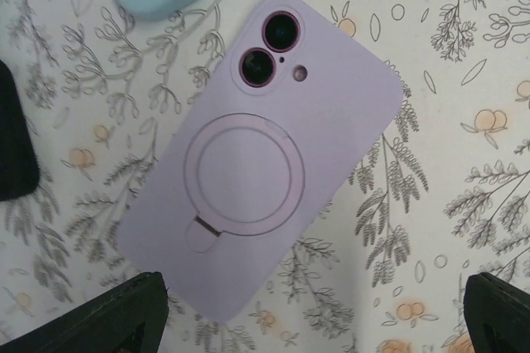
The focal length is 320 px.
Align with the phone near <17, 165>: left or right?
left
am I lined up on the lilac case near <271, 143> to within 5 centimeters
Yes.
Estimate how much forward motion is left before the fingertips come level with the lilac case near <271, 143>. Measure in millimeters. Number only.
74
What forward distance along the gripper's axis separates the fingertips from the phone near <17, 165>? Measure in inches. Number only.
3.1
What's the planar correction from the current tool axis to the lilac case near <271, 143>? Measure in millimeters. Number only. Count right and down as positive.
[-22, -21]
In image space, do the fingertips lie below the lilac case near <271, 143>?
Yes.
